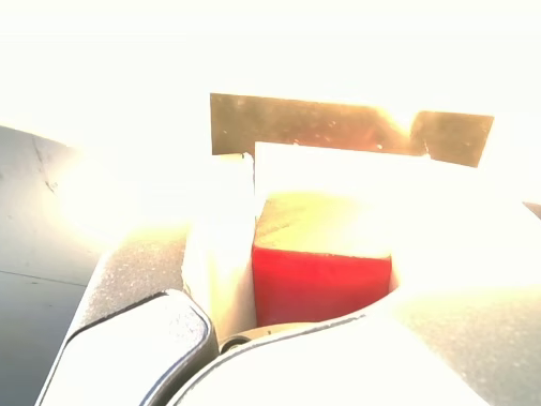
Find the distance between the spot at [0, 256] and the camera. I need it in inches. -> Approximately 8 in.
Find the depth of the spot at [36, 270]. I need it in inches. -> Approximately 8 in.
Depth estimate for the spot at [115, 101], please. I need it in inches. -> Approximately 6 in.
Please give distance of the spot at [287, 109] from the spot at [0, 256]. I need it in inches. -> Approximately 7 in.
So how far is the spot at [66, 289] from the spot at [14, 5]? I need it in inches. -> Approximately 6 in.
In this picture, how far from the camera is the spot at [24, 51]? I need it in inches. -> Approximately 6 in.
